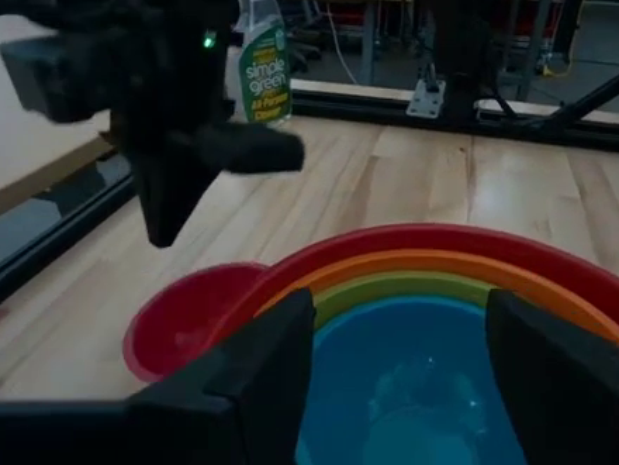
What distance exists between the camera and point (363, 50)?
122.41 inches

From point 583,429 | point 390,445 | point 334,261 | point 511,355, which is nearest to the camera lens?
point 583,429

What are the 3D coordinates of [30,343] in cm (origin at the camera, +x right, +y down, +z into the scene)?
(-21.7, 8.7, 38.6)

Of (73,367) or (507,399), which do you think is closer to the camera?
(507,399)

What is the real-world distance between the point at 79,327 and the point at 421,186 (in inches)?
15.48

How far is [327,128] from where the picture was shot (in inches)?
28.37

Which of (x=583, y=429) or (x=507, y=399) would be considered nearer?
(x=583, y=429)

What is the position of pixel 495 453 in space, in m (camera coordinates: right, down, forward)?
(0.106, 0.126, 0.247)

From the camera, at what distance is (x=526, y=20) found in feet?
9.704

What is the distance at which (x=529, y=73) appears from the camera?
2861 mm

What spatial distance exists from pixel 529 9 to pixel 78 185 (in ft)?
10.760

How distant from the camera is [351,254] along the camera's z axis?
0.311 metres

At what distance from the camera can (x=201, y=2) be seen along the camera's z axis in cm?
26.3

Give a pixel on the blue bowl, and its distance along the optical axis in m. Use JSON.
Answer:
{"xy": [408, 385], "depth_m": 0.284}

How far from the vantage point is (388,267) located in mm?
300

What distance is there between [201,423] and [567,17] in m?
4.030

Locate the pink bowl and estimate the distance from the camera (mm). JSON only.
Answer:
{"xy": [183, 329], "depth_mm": 362}

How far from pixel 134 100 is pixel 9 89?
2.091ft

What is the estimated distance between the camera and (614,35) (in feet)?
12.313
